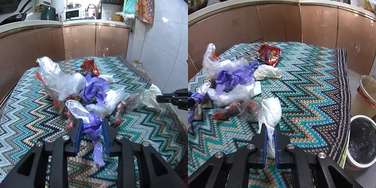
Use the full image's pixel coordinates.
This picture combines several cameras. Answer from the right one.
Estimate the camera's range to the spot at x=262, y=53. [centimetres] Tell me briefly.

30.2 centimetres.

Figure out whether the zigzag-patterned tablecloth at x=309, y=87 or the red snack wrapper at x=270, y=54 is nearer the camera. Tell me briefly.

Closer: the zigzag-patterned tablecloth

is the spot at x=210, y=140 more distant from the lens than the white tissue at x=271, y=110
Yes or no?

yes

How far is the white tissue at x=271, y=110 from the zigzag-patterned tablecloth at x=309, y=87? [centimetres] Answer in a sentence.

That's roughly 13.7 centimetres.

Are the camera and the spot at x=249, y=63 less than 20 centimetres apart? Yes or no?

no

